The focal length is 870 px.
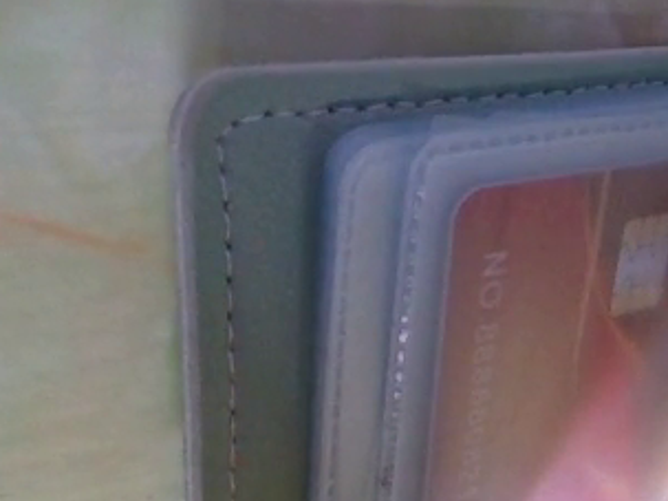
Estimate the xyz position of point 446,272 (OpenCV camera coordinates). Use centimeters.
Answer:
(1.0, 0.2, 7.7)

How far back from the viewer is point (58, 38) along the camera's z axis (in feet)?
0.21

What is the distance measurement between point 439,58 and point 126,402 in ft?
0.14

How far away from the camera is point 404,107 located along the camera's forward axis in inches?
3.09

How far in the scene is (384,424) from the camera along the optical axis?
80 mm

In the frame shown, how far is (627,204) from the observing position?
0.09 m

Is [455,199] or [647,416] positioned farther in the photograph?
[647,416]

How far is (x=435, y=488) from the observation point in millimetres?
85

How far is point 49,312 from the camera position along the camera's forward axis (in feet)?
0.23

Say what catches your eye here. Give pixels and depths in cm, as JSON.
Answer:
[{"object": "card holder", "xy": [245, 354], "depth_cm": 7.9}]

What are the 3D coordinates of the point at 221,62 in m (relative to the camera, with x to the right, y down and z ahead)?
(-0.009, -0.015, 0.071)

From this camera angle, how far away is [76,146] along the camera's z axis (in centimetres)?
6.7

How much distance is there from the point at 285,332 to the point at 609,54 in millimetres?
45

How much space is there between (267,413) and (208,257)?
0.056 ft

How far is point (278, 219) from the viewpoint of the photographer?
7.6 cm

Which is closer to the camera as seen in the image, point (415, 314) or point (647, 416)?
point (415, 314)
